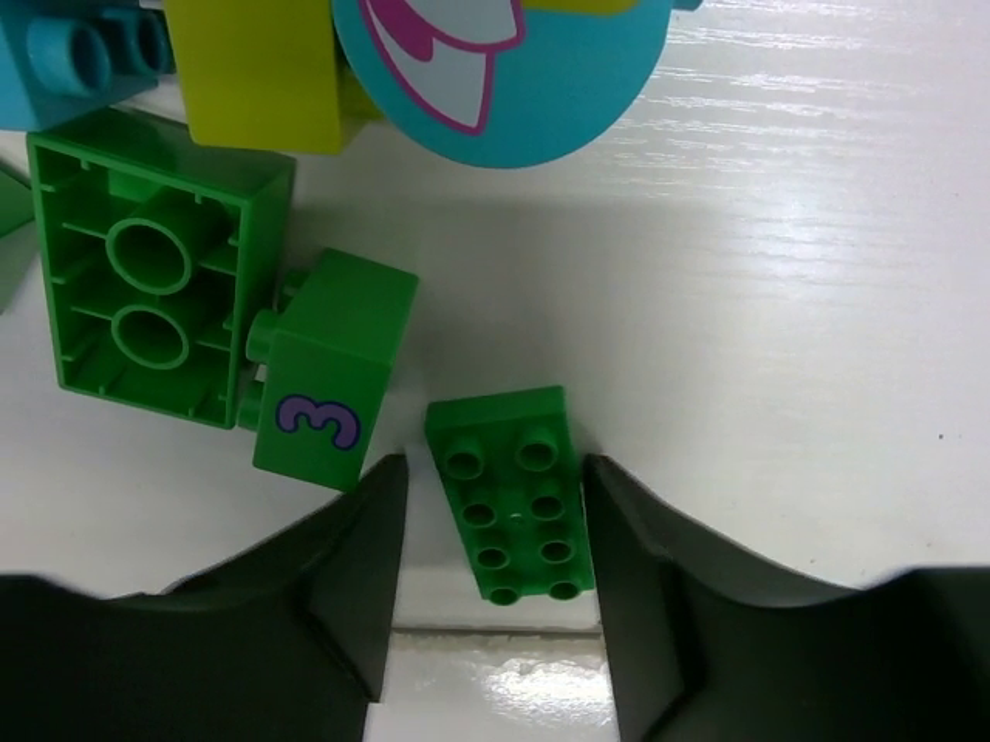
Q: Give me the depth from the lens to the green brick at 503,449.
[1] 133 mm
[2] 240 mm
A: [1] 133 mm
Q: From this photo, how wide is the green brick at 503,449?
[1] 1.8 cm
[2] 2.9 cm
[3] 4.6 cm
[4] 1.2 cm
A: [2] 2.9 cm
